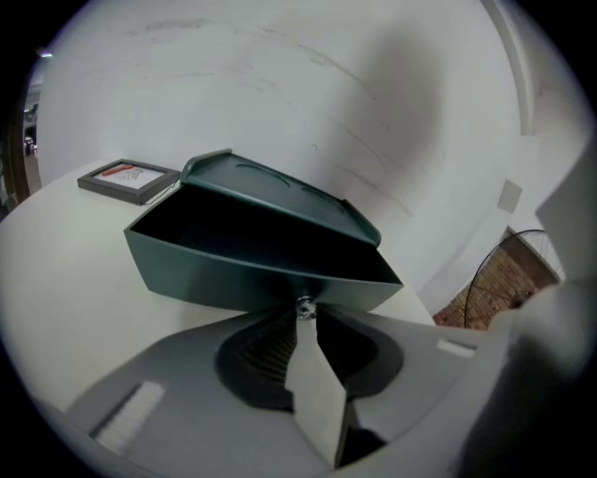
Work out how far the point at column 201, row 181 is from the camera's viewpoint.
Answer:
103 millimeters
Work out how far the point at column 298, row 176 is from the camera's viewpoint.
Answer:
245 millimeters
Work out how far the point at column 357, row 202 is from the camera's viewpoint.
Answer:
300 millimeters
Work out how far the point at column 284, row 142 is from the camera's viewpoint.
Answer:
206 millimeters
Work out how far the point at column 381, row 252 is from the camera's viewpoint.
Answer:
429 millimeters
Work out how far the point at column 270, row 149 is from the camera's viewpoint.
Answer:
209 millimeters
